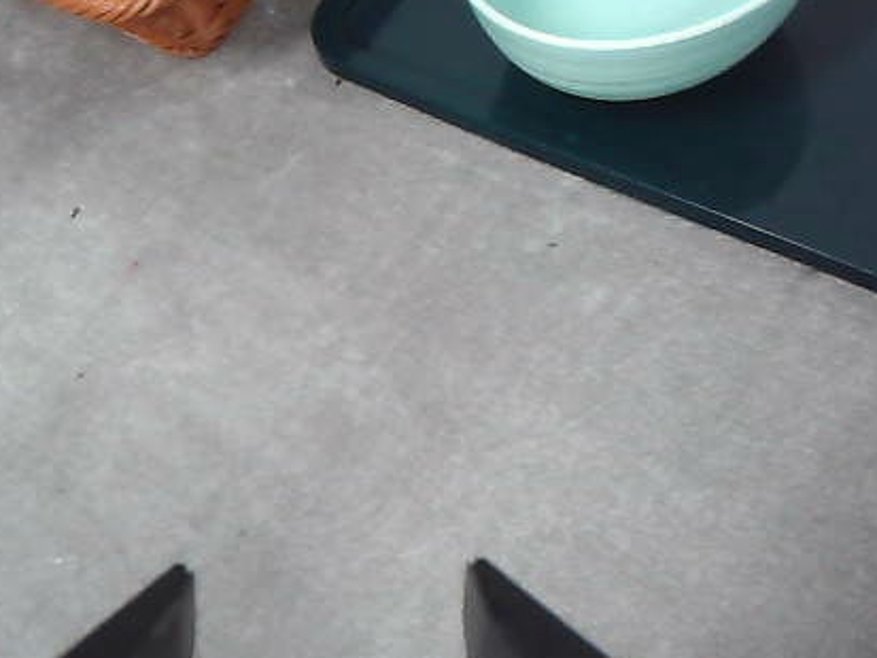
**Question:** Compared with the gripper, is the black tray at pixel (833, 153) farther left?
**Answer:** No

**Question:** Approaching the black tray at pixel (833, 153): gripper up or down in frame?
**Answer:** Up

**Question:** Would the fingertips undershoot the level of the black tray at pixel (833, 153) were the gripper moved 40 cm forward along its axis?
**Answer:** No

